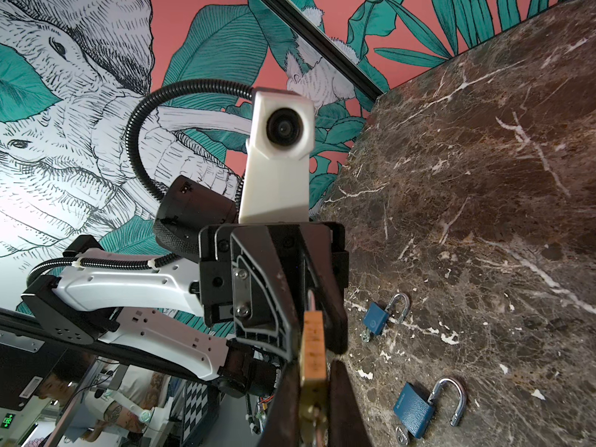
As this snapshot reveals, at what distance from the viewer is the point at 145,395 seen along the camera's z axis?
1.18 m

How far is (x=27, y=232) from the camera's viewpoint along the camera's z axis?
65.5cm

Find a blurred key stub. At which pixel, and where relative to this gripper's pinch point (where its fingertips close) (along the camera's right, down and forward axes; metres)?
(317, 427), offset (0.002, 0.005, -0.018)

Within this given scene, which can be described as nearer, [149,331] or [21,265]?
[149,331]

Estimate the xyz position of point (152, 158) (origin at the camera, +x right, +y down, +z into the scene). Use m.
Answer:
(-0.386, -0.160, 0.695)

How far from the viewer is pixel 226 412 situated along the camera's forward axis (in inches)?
27.62

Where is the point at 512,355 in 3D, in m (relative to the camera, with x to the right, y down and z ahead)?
(0.198, 0.114, 0.217)

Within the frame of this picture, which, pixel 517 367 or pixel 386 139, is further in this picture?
pixel 386 139

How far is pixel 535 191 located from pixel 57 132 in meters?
0.93

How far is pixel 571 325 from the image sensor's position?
0.631ft

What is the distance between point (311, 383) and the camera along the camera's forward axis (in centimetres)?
7.3

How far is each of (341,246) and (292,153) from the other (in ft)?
0.24

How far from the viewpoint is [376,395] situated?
32.2cm

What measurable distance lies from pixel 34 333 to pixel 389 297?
89.1 cm

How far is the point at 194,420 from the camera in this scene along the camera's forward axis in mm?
764

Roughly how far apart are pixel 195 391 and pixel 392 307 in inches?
32.61

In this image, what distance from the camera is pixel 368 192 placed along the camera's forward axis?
1.891 feet

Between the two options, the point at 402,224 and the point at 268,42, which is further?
the point at 268,42
